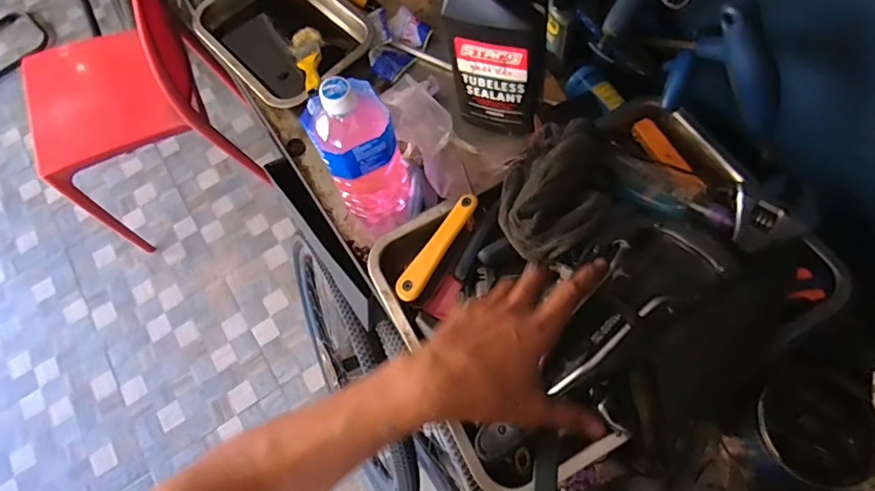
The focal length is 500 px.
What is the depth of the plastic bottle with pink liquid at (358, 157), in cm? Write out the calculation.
Opposite edges: (323, 79), (402, 223)
True size: about 18.1 cm
Size in the image = sqrt((402 - 323)^2 + (223 - 79)^2) = 164 px
Distance = focal length * true size / size in the image = 500 * 18.1 / 164 = 55.2 cm
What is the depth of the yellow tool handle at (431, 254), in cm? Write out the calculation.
Opposite edges: (471, 194), (400, 300)
True size: about 13.4 cm
Size in the image = sqrt((471 - 400)^2 + (300 - 194)^2) = 128 px
Distance = focal length * true size / size in the image = 500 * 13.4 / 128 = 52.3 cm
